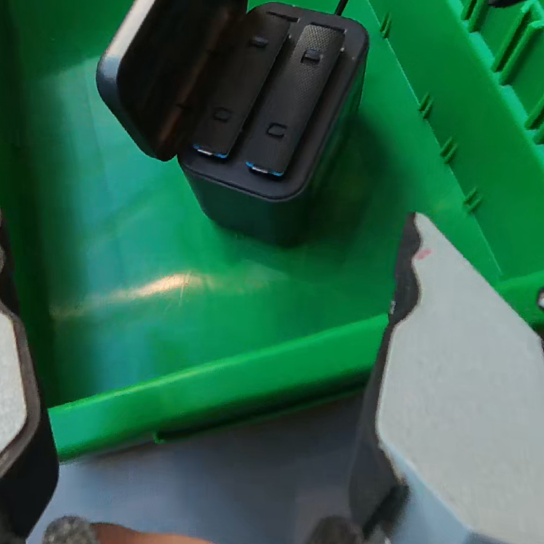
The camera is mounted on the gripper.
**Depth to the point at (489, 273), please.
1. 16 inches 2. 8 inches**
2.

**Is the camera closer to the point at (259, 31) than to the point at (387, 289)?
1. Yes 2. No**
1.

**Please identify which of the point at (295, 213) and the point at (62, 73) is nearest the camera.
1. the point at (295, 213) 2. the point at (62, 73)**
1.

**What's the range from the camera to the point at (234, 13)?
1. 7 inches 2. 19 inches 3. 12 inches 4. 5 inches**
1.

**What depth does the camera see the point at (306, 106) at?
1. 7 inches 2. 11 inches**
1.

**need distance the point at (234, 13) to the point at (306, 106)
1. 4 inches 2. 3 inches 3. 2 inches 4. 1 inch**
3.

